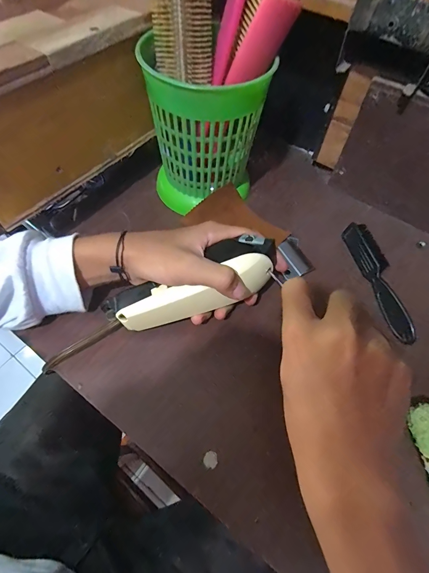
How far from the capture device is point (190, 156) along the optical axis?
302 mm

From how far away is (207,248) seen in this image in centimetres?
26.1

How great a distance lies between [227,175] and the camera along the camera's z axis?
1.075 ft

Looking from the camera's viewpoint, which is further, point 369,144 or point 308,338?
point 369,144

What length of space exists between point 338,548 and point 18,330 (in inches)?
11.32

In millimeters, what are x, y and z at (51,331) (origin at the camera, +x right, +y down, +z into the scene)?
(-154, 43, 285)

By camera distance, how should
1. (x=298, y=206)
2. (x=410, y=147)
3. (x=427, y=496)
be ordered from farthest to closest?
(x=298, y=206) → (x=410, y=147) → (x=427, y=496)

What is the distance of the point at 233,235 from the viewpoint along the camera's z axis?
0.27m

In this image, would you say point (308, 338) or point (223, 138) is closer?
point (308, 338)

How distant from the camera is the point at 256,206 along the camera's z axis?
0.38 meters

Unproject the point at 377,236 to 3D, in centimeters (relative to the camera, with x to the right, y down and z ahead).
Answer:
(19.3, -5.9, 35.7)

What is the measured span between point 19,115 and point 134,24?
0.13 meters

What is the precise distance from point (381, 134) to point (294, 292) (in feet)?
0.76

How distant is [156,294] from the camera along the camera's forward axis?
0.26 meters

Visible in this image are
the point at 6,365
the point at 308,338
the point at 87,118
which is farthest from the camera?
the point at 6,365

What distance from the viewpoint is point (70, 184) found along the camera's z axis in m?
0.30

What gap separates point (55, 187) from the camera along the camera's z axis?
0.29 m

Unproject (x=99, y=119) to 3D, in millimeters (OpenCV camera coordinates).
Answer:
(-109, -159, 288)

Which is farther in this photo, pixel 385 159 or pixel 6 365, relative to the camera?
pixel 6 365

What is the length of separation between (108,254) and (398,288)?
0.30 metres

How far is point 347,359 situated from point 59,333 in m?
0.25

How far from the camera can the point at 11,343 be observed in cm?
107.7
